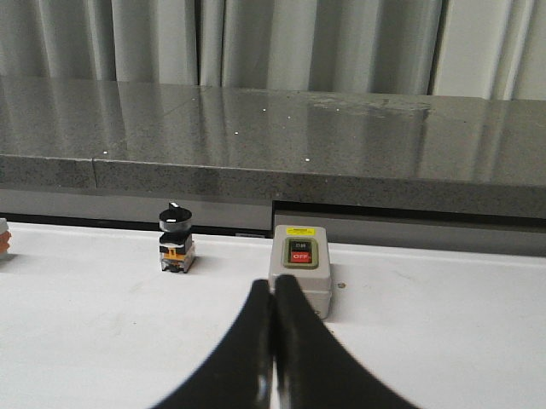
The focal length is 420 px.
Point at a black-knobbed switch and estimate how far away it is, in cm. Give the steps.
Position in the image: (176, 239)
Edges: (177, 204), (177, 272)
Size in pixels = 272 − 204 = 68 px
Physical size ≈ 7.6 cm
Distance from the camera = focal length × physical size / size in pixels = 420 × 7.6 / 68 = 46.9 cm
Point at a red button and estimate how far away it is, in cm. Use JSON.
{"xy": [301, 257], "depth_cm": 40.2}
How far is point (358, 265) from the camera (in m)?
0.49
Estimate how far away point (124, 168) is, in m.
0.51
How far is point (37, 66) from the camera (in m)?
1.19
